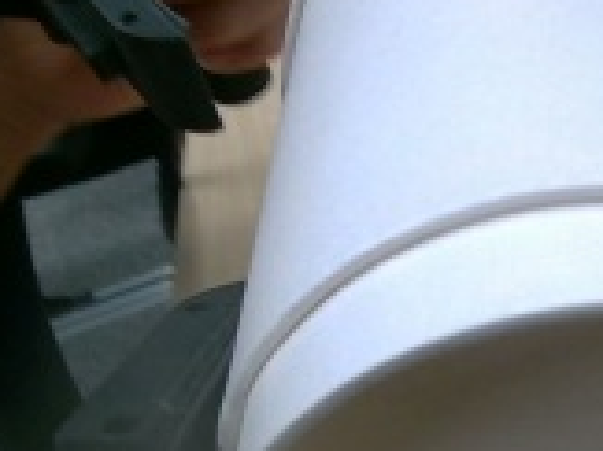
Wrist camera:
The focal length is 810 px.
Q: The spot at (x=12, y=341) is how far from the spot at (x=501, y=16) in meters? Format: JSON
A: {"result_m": 0.437}
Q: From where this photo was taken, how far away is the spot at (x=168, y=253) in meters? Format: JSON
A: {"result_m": 1.627}
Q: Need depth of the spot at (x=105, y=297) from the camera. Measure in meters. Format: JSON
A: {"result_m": 1.579}
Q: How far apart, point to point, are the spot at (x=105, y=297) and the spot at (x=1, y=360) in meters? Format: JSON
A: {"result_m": 1.130}
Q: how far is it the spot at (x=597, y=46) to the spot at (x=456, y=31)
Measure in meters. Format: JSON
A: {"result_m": 0.013}
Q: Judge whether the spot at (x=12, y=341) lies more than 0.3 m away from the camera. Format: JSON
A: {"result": true}
